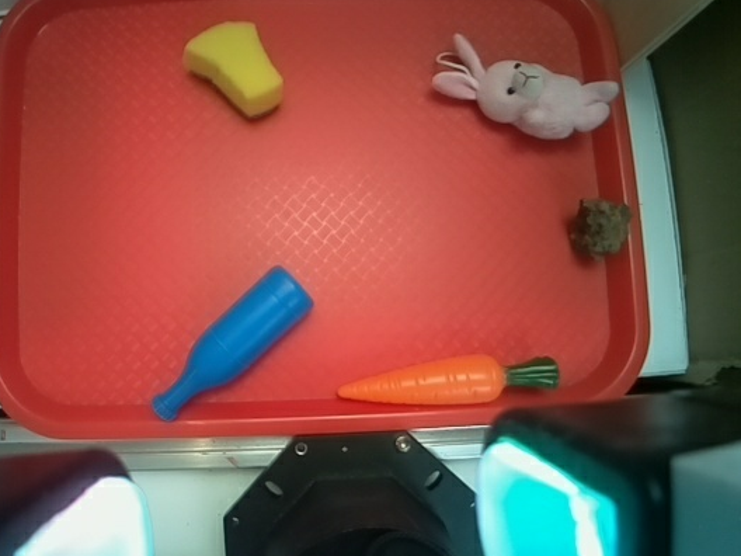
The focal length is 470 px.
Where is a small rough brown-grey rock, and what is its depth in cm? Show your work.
Position in the image: (602, 226)
Endpoints: (594, 260), (603, 199)
Span in pixels = sqrt((603 - 594)**2 + (260 - 199)**2) = 62 px
Physical span ~ 3.8 cm
Distance = focal length * physical span / span in pixels = 470 * 3.8 / 62 = 28.8 cm
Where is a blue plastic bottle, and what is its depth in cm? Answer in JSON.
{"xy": [235, 339], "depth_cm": 26.0}
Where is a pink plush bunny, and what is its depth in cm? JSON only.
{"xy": [529, 96], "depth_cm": 27.6}
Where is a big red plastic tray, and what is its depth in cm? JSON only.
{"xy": [103, 252], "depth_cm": 29.0}
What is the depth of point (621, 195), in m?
0.283
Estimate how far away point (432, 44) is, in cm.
30.1
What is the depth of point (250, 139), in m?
0.296
